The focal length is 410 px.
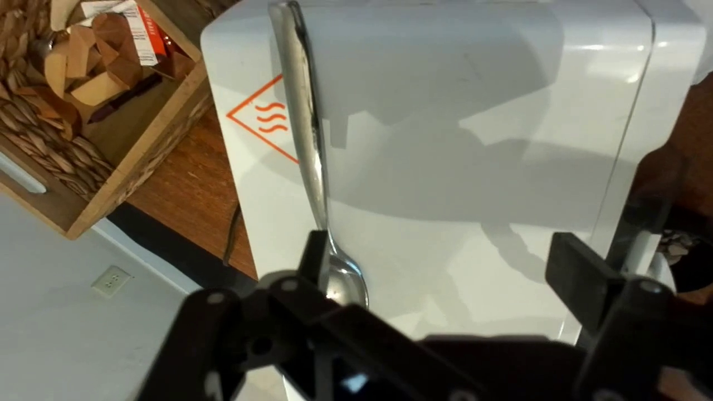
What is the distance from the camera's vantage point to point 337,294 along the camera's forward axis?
255 mm

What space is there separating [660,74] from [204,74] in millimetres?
282

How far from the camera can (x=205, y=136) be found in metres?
0.481

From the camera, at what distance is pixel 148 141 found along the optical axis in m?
0.352

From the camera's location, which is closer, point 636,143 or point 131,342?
point 636,143

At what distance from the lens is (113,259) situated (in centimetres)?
171.3

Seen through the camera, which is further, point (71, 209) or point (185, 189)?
point (185, 189)

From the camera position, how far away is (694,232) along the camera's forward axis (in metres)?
0.358

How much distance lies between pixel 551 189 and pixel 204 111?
37.0cm

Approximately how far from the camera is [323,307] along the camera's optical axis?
0.102 meters

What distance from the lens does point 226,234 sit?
55.9 centimetres

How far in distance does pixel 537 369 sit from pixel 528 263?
0.517 ft

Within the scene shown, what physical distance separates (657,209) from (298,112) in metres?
0.186

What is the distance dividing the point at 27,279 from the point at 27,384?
13.81 inches

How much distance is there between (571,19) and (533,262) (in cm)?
12.6

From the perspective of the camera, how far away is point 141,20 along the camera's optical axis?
0.397 metres

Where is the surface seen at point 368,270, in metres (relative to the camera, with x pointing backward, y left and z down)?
(-0.258, -0.005, 0.043)

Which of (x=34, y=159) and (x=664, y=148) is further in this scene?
(x=34, y=159)

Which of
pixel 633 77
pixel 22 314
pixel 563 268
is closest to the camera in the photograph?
pixel 563 268

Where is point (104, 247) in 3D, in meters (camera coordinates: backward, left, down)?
(-1.713, 1.069, 0.191)

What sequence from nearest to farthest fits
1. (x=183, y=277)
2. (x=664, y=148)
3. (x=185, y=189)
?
(x=664, y=148) < (x=185, y=189) < (x=183, y=277)

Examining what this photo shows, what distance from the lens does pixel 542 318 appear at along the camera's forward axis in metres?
0.253

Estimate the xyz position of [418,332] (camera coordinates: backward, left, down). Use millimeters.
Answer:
(-281, -40, 90)
